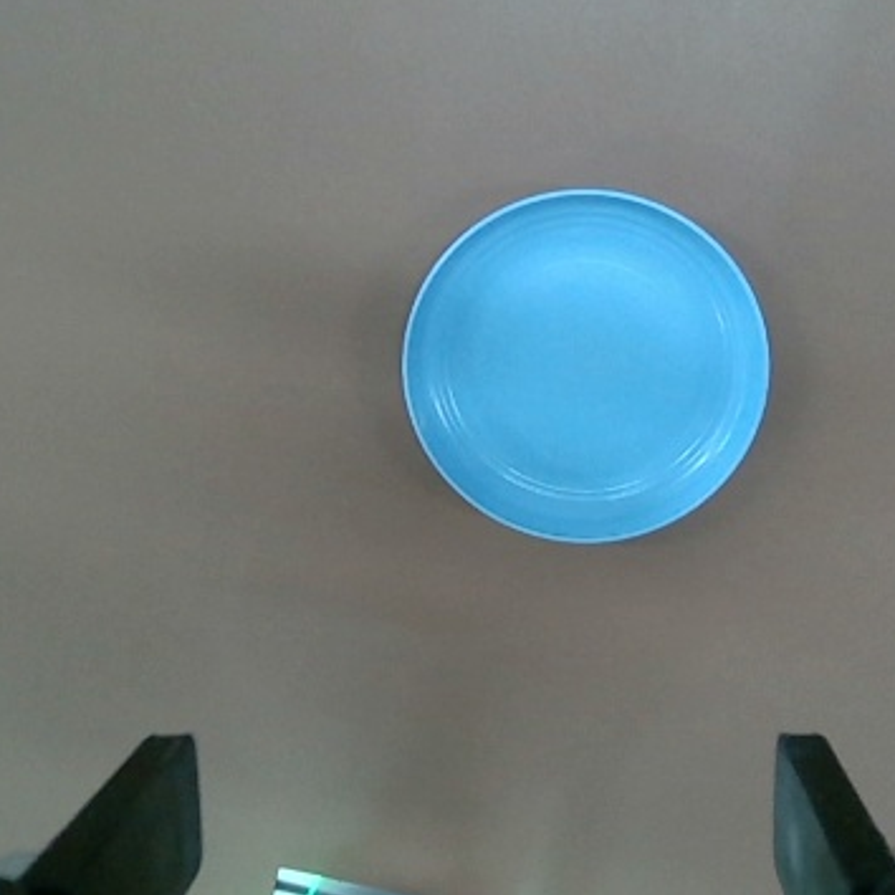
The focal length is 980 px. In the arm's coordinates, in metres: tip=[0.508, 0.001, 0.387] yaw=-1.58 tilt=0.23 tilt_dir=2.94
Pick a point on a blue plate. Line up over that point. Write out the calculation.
Blue plate: pixel (585, 347)
Going straight down, the gripper lands at: (562, 279)
Gap right in the image ~ 0.012 m
Gap up in the image ~ -0.039 m
Image right, in the arm's axes = (cos(yaw), sin(yaw)) = (cos(-1.58), sin(-1.58)) = (-0.009, -1.000)
Image up, in the arm's axes = (-sin(yaw), cos(yaw)) = (1.000, -0.009)
Move = gap right * image right + gap up * image up = 0.012 * (-0.009, -1.000) + (-0.039) * (1.000, -0.009) = (-0.039, -0.012) m
New position = tip + move = (0.508, 0.001) + (-0.039, -0.012) = (0.469, -0.011) m
Distance to move = sqrt((-0.039)**2 + (-0.012)**2) = 0.041 m
Lined up before the move (within 0.02 m)? 0.041 >= 0.02, so no
